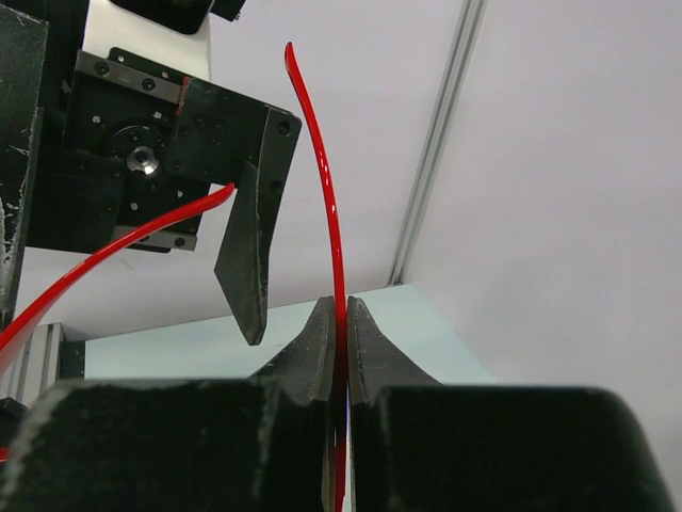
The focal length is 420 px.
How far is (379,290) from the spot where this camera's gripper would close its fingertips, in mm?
861

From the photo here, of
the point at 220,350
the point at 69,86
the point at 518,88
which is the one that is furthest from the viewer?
the point at 220,350

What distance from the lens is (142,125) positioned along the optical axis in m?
0.215

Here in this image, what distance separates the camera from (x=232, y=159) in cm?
23.1

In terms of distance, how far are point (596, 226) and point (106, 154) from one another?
2.045ft

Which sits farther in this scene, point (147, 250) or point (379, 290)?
point (379, 290)

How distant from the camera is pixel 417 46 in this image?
758mm

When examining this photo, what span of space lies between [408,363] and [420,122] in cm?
83.7

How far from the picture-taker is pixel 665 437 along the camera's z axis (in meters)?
0.553

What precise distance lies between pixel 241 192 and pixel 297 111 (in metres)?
0.546

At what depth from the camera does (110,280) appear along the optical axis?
74.9 cm

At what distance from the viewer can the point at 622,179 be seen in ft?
1.836

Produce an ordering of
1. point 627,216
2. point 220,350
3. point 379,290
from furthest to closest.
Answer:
point 379,290
point 220,350
point 627,216

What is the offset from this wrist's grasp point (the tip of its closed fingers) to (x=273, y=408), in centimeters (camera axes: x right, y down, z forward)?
(-0.5, -0.4, -11.4)

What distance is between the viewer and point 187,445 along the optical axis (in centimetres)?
3.1

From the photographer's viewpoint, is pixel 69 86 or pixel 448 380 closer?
pixel 69 86

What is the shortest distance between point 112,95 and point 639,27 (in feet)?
2.023

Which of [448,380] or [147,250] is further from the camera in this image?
[448,380]

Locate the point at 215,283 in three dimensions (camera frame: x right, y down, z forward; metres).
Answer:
(-0.267, 0.049, 0.857)

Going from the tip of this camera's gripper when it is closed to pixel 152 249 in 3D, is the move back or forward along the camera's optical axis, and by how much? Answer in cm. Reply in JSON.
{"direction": "forward", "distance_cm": 9.5}

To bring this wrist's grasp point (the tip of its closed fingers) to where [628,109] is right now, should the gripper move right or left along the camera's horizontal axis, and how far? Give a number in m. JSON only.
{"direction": "right", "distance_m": 0.374}

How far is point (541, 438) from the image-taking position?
1.22 inches

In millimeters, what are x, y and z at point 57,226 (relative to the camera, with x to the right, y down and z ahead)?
(-142, -16, 202)

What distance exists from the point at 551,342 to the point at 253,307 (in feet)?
2.095

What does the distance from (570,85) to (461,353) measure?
1.735 ft

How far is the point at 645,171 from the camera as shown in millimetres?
534

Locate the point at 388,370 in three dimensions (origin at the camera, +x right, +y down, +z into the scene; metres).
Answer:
(0.008, 0.022, 0.083)
